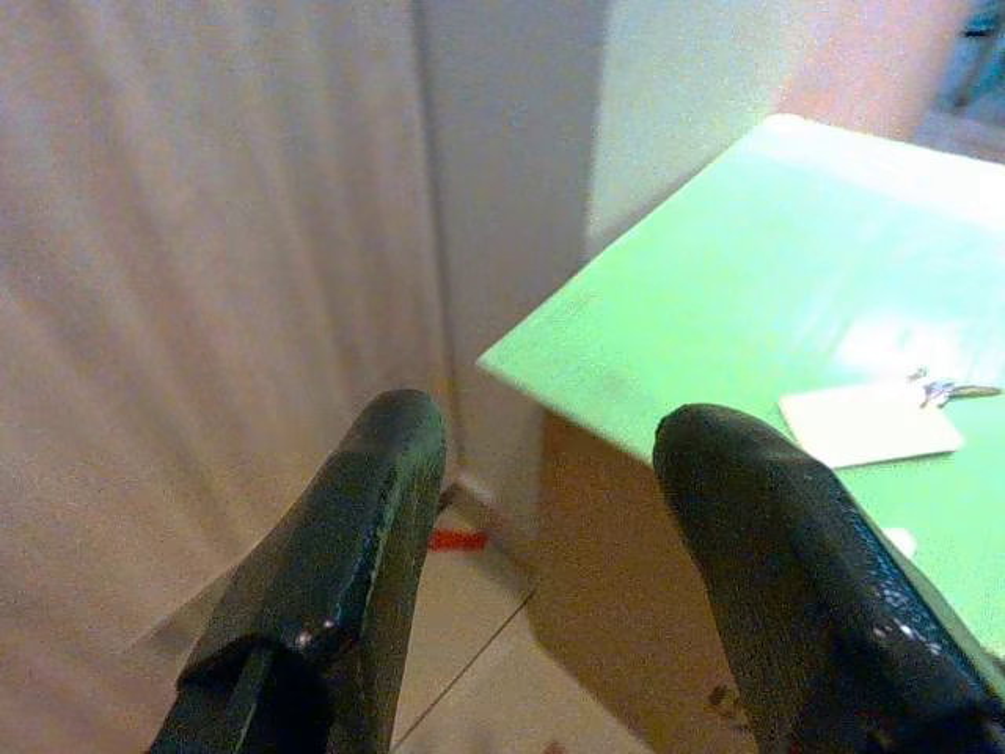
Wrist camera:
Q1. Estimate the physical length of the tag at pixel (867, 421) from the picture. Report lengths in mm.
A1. 88 mm

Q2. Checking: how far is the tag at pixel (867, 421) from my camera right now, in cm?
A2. 35.3 cm

